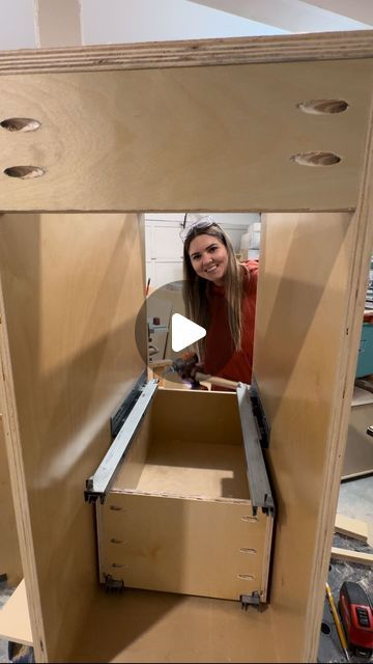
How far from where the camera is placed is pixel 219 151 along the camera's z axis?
0.38m

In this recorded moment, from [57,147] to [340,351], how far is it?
418mm

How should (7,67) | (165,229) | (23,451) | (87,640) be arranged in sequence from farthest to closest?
1. (165,229)
2. (87,640)
3. (23,451)
4. (7,67)

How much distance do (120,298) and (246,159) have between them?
654mm

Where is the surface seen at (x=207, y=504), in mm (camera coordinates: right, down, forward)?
(44, 356, 682)

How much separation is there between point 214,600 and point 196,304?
0.99m

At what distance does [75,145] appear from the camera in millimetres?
390

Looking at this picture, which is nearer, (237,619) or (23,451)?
(23,451)

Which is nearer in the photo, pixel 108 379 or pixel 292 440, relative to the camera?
pixel 292 440

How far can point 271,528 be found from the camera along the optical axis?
0.68 metres

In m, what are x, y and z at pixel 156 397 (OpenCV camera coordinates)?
(-0.11, 0.24, 1.23)

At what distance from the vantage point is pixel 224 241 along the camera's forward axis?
1.32 m

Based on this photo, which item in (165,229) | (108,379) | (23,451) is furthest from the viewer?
(165,229)

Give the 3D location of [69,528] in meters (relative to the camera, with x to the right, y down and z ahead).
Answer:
(-0.22, 0.37, 0.62)

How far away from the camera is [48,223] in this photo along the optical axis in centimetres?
55

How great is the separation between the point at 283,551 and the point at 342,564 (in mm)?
513

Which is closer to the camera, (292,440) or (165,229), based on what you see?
(292,440)

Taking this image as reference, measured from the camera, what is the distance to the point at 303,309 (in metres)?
0.61

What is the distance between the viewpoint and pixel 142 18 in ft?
4.47

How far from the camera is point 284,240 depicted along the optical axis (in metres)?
0.81

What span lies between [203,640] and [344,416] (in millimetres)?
553

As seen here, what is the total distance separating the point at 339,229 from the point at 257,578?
718 mm

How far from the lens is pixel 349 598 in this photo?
801mm
